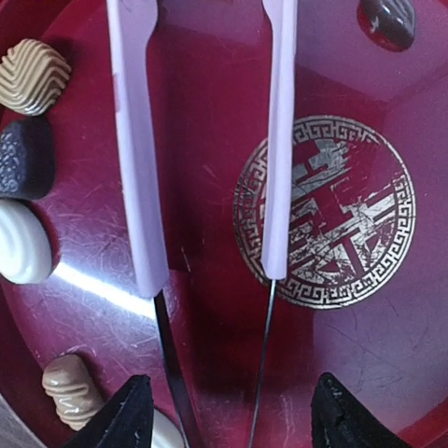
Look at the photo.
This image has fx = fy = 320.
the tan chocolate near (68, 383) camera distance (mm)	104
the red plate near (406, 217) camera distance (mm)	107
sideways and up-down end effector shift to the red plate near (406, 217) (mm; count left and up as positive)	[-67, +45]
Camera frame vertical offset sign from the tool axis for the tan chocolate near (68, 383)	down
